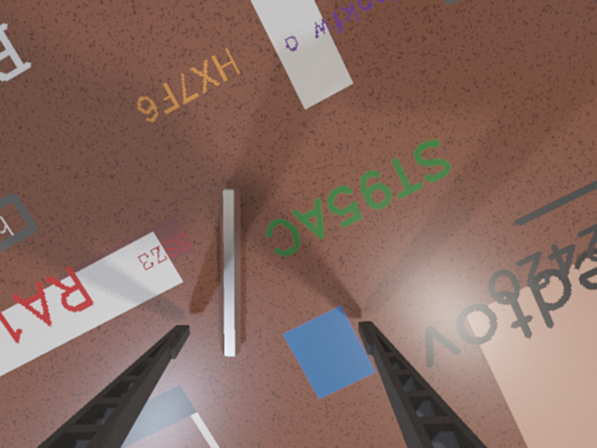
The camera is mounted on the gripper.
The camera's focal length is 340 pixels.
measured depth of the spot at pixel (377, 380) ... 17.0 cm
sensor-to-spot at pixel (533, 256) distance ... 16.0 cm
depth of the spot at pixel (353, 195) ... 15.5 cm
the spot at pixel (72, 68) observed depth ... 14.7 cm
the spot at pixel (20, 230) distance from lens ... 15.8 cm
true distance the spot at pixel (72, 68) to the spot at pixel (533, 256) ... 22.1 cm
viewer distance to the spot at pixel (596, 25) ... 14.4 cm
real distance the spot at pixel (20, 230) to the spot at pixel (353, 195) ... 15.3 cm
